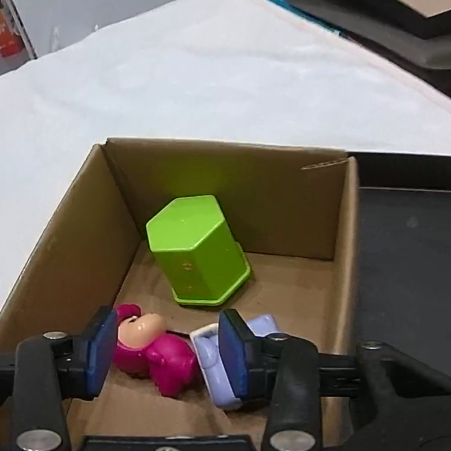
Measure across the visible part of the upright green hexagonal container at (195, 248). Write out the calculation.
Physical size ≈ 4.7 cm
Edge pixels: (162, 270), (232, 234)
Size in the image = √((232 - 162)² + (270 - 234)²) = 79 px
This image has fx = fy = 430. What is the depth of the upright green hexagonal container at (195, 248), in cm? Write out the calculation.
Distance from the camera = focal length × physical size / size in the image = 430 × 4.7 / 79 = 25.6 cm
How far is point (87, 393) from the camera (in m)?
0.09
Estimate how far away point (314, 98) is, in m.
0.42
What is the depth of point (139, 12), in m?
1.57
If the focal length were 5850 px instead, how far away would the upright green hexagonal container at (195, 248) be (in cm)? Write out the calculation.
Distance from the camera = focal length × physical size / size in the image = 5850 × 4.7 / 79 = 348.0 cm
